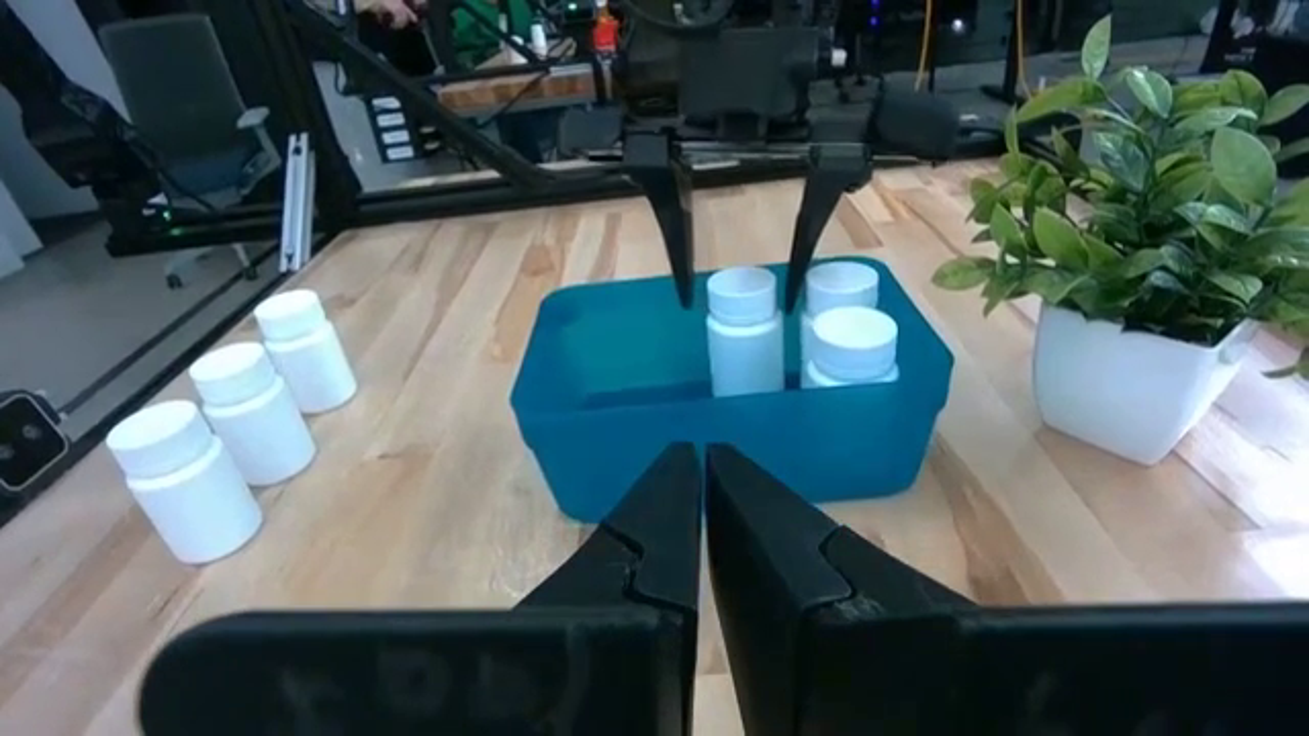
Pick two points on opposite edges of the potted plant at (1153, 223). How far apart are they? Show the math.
Actual size ≈ 15.8 cm
Edge pixels: (1071, 433), (1209, 81)
Apparent size = √((1209 - 1071)² + (433 - 81)²) = 378 px
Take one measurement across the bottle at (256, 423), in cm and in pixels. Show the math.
Actual size ≈ 7.9 cm
Edge pixels: (219, 348), (285, 480)
Apparent size = √((285 - 219)² + (480 - 348)²) = 148 px
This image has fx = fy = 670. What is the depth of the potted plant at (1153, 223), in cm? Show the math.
Distance from the camera = focal length · actual size / apparent size = 670 · 15.8 / 378 = 28.0 cm
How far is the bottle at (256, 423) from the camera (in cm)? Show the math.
Distance from the camera = focal length · actual size / apparent size = 670 · 7.9 / 148 = 35.8 cm
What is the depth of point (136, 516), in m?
0.356
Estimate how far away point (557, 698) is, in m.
0.036
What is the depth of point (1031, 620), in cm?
3.5
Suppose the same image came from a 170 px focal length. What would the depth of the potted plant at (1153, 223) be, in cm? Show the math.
Distance from the camera = focal length · actual size / apparent size = 170 · 15.8 / 378 = 7.1 cm
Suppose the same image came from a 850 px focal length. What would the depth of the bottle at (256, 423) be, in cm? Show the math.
Distance from the camera = focal length · actual size / apparent size = 850 · 7.9 / 148 = 45.4 cm
